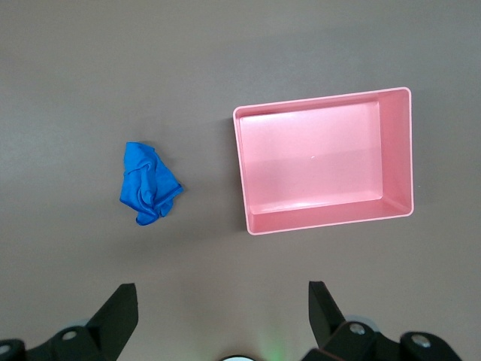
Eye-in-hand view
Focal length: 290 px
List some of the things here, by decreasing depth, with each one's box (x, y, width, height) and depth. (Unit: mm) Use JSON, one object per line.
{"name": "pink plastic bin", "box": [233, 88, 180, 147], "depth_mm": 626}
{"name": "blue cloth", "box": [120, 142, 63, 84], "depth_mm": 576}

